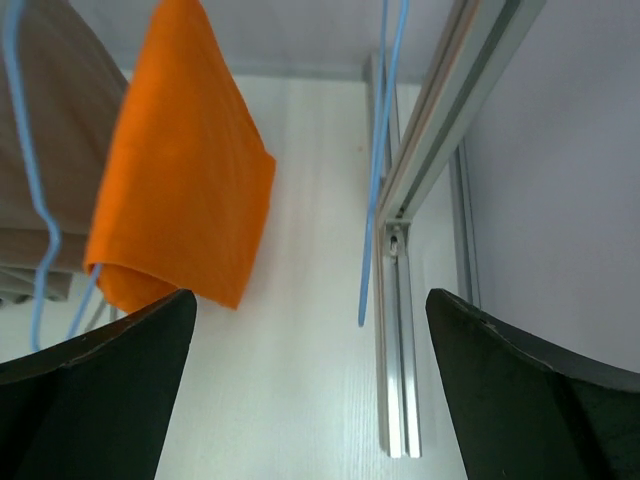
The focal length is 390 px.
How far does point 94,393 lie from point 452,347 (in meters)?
0.098

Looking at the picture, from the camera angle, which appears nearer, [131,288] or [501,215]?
[131,288]

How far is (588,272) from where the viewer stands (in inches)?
13.32

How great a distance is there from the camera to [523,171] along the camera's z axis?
1.474 ft

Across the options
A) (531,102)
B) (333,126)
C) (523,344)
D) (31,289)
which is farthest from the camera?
(333,126)

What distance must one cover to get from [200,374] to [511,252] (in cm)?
42.2

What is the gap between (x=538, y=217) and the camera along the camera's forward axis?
417 mm

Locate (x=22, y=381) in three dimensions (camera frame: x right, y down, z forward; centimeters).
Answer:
(-5.0, 2.3, 6.5)

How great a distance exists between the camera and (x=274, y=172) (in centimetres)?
57.5

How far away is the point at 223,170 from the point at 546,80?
35.1cm

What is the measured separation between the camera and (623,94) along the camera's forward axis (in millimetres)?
301

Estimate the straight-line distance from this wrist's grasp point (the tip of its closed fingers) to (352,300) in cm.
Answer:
40.7

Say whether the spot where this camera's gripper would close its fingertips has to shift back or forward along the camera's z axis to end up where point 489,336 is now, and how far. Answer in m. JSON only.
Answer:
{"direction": "back", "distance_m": 0.052}

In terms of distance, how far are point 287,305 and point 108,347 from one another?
46.0 cm

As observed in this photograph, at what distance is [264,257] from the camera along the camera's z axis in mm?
566

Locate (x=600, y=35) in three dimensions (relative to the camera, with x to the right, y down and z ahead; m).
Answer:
(0.237, -0.176, 0.328)

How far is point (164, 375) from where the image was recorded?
0.118 m

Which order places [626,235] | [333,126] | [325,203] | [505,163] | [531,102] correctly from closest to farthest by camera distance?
[626,235] → [531,102] → [505,163] → [325,203] → [333,126]

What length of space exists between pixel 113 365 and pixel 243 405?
45.2cm

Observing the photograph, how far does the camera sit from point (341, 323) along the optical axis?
538 mm

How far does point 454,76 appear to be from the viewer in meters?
0.271

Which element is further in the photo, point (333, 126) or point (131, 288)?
point (333, 126)

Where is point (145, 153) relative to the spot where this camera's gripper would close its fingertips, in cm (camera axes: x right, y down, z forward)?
(-13.0, -8.9, 14.9)

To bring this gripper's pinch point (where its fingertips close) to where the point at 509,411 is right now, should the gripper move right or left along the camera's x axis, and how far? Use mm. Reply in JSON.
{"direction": "right", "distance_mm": 46}

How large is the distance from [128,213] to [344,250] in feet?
1.122

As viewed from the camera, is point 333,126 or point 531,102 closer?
point 531,102

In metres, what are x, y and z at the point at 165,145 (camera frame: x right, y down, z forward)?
(-0.124, -0.079, 0.314)
